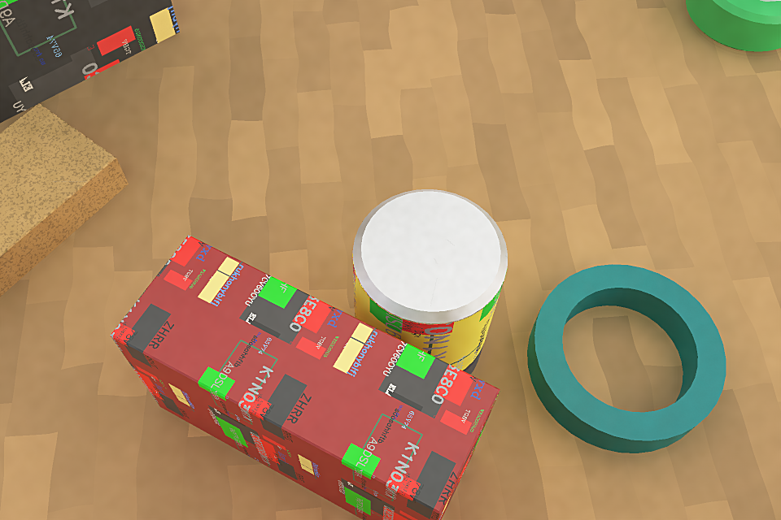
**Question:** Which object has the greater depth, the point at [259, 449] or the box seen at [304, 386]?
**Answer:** the point at [259, 449]

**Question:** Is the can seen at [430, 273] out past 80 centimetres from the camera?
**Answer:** nope

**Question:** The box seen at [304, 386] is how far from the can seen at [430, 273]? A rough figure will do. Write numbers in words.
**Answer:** eight centimetres

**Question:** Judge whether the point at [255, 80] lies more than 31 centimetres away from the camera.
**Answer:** yep

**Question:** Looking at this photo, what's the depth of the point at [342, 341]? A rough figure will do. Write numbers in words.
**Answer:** thirty-six centimetres

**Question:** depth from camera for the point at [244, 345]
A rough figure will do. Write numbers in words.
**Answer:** thirty-five centimetres

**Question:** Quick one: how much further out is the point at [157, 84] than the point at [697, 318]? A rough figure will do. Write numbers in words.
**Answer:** eleven centimetres

